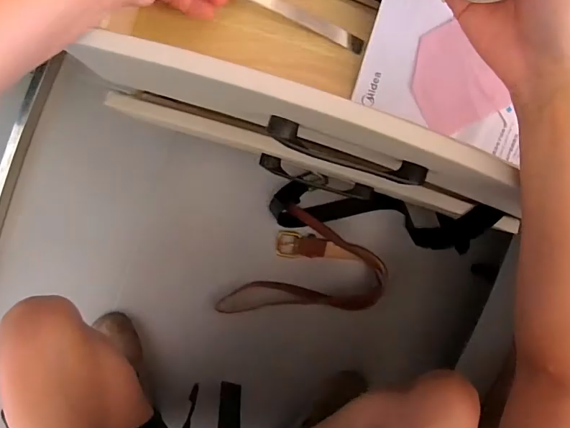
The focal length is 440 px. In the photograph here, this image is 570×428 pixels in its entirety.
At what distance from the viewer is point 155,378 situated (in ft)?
2.19

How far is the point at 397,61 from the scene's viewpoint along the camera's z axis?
1.104ft

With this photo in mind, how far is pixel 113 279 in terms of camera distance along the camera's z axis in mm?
668

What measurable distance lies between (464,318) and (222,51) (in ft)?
2.08

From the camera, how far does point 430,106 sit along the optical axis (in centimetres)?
34.8

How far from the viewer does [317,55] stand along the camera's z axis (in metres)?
0.35

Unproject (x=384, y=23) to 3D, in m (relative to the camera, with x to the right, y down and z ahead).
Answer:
(0.084, -0.149, 0.323)

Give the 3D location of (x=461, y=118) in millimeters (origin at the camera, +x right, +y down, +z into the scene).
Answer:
(153, -77, 349)

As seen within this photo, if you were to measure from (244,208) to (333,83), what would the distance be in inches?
14.06

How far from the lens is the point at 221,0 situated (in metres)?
0.31

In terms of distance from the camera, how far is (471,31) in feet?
0.78

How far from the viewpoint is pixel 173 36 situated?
33.3cm

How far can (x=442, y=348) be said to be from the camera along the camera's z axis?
71.3 cm

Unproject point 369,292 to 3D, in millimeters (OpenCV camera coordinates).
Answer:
(138, 125, 695)

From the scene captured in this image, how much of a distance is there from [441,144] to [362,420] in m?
0.31
